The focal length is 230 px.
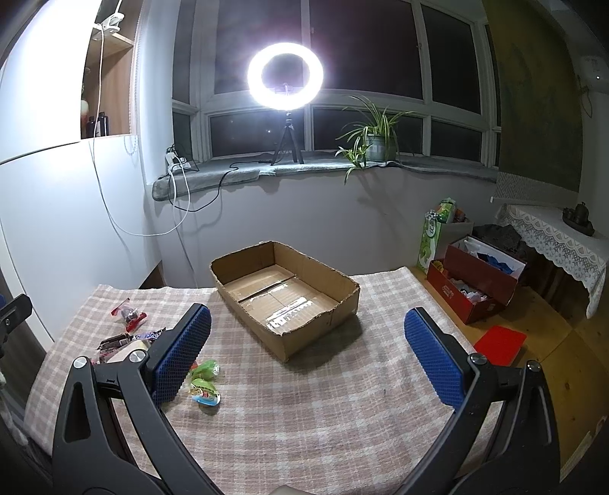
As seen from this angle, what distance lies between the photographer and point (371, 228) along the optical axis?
875mm

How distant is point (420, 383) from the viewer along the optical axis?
242 mm

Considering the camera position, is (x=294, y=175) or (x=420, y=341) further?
(x=294, y=175)

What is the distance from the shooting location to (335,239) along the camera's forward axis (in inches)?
34.51

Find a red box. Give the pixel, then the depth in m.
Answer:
(475, 289), 0.654 m

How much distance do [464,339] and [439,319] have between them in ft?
0.212

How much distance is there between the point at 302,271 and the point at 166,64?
1.093 meters

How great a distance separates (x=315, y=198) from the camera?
2.653 ft

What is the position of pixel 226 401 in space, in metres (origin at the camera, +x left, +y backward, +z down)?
(0.101, -0.234, 0.204)

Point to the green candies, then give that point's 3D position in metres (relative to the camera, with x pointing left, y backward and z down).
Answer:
[203, 376], at (0.141, -0.260, 0.187)

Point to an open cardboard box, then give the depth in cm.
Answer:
(281, 293), 44.5 cm

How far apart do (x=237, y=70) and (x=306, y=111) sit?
55.2 centimetres

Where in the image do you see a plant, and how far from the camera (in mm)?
(373, 137), 716 mm

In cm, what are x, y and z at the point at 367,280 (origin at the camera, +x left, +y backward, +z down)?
(-13.1, -48.0, 8.5)

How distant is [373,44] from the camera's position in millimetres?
1169

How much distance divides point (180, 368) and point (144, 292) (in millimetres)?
482

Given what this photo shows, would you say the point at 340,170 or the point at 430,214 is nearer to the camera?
the point at 340,170

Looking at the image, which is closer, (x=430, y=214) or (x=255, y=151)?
(x=430, y=214)

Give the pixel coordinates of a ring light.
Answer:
(286, 74)

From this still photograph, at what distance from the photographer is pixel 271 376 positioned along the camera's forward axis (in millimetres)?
278

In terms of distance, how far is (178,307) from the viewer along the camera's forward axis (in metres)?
0.402

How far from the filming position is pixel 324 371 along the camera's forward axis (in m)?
0.284

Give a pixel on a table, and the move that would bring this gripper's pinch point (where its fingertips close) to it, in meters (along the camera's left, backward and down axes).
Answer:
(324, 419), offset (-0.020, -0.085, 0.171)
